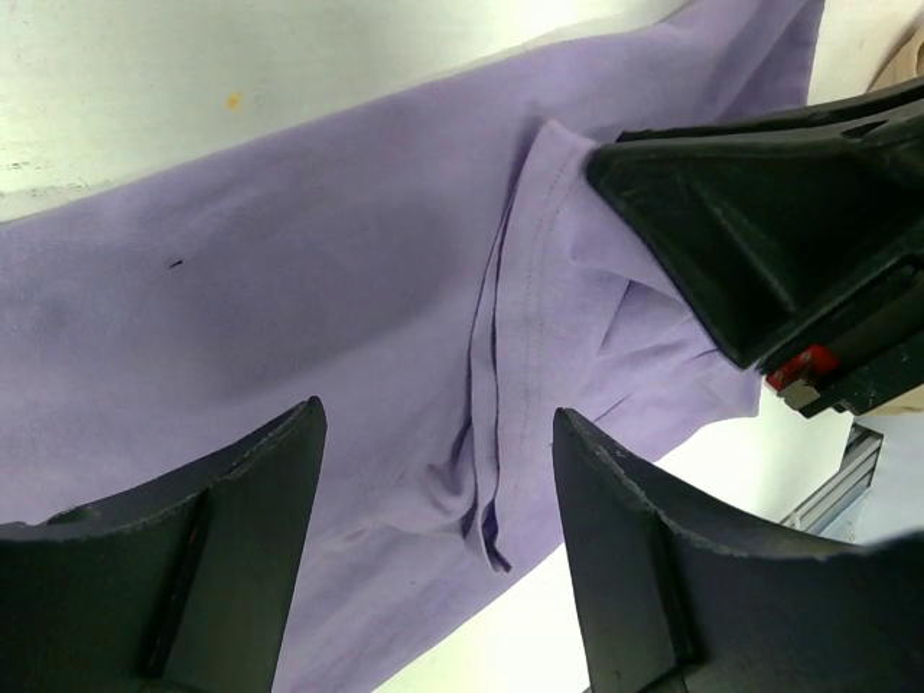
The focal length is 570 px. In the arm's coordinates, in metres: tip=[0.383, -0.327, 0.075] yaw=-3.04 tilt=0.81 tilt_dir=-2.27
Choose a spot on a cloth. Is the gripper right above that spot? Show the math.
Cloth: pixel (409, 259)
Going straight down, the gripper lands at: (349, 359)
Offset right in the image ≈ 0.023 m
Offset up in the image ≈ 0.032 m
Image right, in the arm's axes = (cos(yaw), sin(yaw)) = (cos(-3.04), sin(-3.04)) = (-0.995, -0.101)
Image up, in the arm's axes = (-sin(yaw), cos(yaw)) = (0.101, -0.995)
Move = offset right × image right + offset up × image up = 0.023 × (-0.995, -0.101) + 0.032 × (0.101, -0.995) = (-0.020, -0.034) m
New position = tip + move = (0.383, -0.327) + (-0.020, -0.034) = (0.363, -0.361) m
Distance to move = √((-0.020)² + (-0.034)²) = 0.039 m
Lined up (within 0.02 m)? 0.039 ≥ 0.02, so no
